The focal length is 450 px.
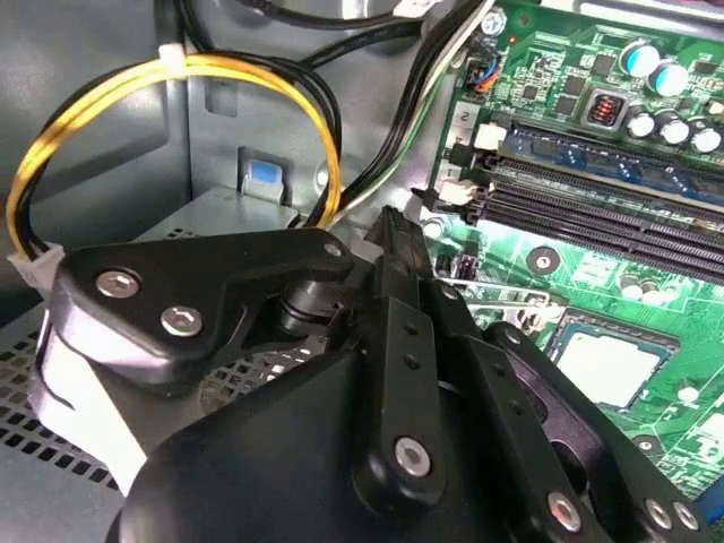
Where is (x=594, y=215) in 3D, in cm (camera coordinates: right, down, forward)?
(7.9, -1.8, 15.1)

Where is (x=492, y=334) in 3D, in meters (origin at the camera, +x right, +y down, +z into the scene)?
(0.035, 0.018, 0.118)

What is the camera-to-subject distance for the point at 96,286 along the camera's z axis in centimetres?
7.2

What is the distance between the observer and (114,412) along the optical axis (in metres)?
0.067

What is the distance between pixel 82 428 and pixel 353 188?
11.4 centimetres

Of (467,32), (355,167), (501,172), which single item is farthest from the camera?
(355,167)

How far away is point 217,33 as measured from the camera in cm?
16.9

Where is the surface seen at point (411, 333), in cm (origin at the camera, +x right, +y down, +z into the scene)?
(1.1, 1.4, 9.5)

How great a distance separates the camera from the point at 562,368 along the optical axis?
184 millimetres

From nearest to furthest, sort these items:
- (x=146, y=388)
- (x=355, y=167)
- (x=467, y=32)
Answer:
(x=146, y=388) → (x=467, y=32) → (x=355, y=167)

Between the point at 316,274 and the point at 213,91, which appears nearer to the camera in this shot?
the point at 316,274

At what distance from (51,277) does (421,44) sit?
0.456 feet

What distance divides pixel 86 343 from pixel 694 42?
16.4 cm

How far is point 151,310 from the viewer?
7.3cm

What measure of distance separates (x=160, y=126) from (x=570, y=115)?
0.498 ft

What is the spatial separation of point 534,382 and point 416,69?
103 millimetres

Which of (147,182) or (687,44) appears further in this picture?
(147,182)

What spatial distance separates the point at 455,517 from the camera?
6.7 centimetres

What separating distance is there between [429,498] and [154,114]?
0.557 feet

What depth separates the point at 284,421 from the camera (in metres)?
0.069

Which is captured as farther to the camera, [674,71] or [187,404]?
[674,71]

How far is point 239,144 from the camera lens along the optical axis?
192 mm

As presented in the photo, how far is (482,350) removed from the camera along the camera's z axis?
0.099m
